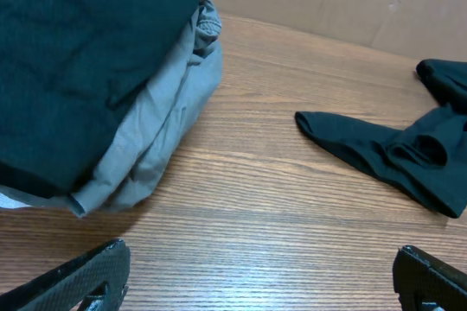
the black fabric located at x=465, y=154 or the grey garment located at x=168, y=107 nearest fingertips - The grey garment.
